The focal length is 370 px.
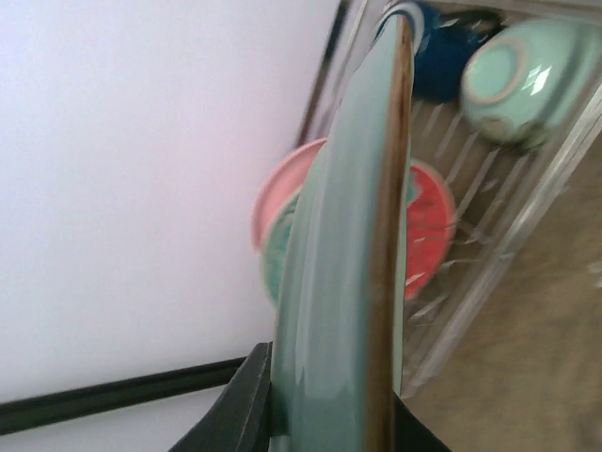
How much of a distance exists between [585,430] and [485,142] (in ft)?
0.94

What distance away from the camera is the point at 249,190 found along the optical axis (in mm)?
523

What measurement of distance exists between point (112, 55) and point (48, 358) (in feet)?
1.26

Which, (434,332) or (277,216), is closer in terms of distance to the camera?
(277,216)

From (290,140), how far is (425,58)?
224 millimetres

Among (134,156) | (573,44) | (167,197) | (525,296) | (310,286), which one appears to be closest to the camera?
(310,286)

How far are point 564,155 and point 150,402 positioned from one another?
2.038ft

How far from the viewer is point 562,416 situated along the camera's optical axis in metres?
0.33

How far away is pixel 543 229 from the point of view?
1.145 feet

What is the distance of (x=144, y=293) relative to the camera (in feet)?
1.66

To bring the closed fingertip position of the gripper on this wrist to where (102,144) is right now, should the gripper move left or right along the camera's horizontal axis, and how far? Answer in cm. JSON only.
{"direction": "left", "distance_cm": 22.2}

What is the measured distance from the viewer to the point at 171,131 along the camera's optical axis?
1.421ft

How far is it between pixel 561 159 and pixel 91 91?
46.4 centimetres

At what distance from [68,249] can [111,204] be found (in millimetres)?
72

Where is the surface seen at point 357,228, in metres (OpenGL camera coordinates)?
(0.010, 0.000, -0.067)

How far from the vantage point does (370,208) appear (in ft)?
0.22

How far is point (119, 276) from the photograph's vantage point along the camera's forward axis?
47.6 centimetres

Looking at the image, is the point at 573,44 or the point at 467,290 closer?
the point at 573,44

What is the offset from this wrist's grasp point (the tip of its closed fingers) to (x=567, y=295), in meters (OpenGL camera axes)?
(0.238, -0.025, -0.236)

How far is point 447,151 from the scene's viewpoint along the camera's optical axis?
1.438 feet

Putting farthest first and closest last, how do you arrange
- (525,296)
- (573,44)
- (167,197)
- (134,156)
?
(167,197), (134,156), (525,296), (573,44)

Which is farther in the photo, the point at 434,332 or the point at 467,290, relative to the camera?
the point at 434,332

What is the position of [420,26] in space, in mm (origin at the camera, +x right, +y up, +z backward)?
(105, 183, -330)

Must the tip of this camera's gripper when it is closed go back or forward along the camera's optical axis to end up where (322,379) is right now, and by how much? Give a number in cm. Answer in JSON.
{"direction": "back", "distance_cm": 3.2}

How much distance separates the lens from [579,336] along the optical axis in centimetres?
32.4

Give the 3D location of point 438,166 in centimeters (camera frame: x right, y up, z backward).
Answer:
(16.3, 7.7, -44.7)

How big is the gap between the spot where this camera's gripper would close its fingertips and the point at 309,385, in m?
0.03
